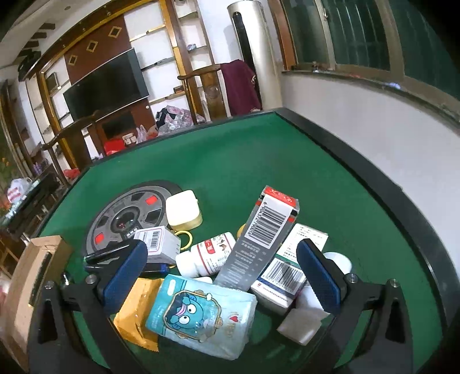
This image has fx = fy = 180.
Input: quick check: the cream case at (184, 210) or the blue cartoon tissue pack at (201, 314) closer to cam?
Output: blue cartoon tissue pack
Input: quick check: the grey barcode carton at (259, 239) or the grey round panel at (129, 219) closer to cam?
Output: grey barcode carton
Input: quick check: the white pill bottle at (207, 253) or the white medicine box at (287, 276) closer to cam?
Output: white medicine box
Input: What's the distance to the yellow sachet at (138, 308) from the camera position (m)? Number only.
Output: 0.121
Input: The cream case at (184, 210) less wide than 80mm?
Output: yes
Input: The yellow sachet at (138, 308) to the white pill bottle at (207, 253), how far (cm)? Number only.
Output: 8.6
